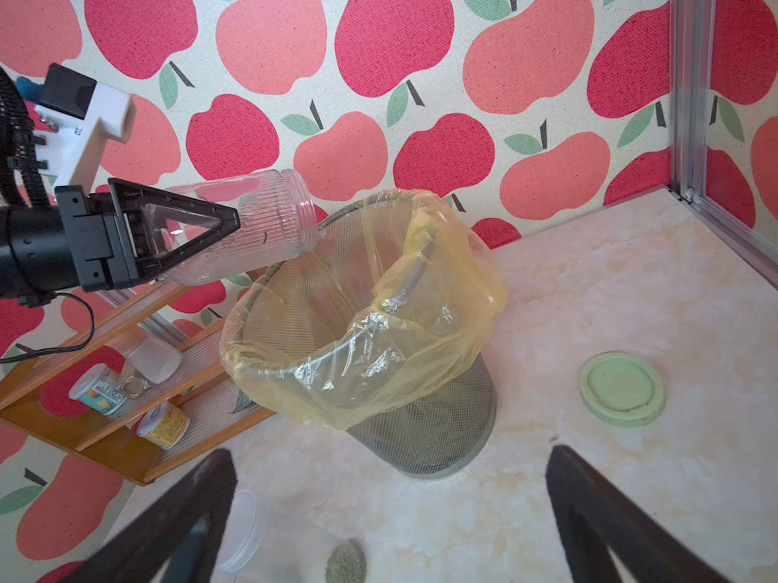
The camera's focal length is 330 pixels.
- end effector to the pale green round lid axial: 22.3 centimetres
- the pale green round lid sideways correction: right: 26.8 centimetres
